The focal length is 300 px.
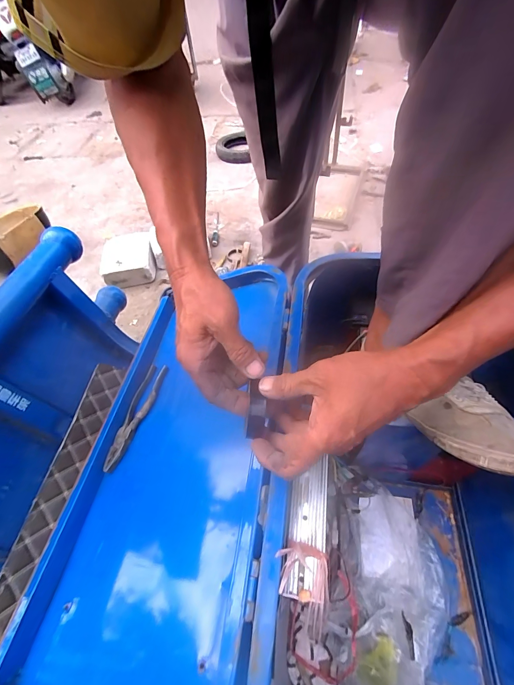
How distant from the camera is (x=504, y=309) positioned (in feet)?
0.734

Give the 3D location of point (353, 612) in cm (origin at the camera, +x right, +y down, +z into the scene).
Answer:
(13.8, 38.3, 42.8)

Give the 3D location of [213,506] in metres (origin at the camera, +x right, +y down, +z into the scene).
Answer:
(-0.109, 0.412, 0.763)

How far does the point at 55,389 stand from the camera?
0.629 m

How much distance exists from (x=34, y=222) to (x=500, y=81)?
1552mm

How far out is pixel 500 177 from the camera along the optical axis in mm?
200

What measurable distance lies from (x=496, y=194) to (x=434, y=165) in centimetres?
4.7

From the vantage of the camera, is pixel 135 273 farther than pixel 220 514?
Yes

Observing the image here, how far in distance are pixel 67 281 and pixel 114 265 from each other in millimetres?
651

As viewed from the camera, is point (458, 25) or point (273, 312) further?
point (273, 312)

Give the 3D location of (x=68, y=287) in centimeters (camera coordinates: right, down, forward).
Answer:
(-37.1, -10.8, 59.7)

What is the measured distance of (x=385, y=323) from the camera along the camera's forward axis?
0.396 m

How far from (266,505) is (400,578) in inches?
12.66

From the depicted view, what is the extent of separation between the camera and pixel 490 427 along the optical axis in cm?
29.8

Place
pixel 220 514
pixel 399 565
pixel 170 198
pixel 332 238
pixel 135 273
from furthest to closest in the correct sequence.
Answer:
pixel 332 238
pixel 135 273
pixel 220 514
pixel 399 565
pixel 170 198

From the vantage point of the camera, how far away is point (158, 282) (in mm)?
1229

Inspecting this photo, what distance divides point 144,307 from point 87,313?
0.558 metres

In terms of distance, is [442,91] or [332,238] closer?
[442,91]

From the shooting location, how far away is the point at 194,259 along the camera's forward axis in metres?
0.297

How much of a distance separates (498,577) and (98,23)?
2.477ft

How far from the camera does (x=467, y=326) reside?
0.749ft

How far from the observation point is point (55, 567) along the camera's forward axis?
1.324ft

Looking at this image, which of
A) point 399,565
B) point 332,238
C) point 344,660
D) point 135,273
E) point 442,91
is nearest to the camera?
point 442,91
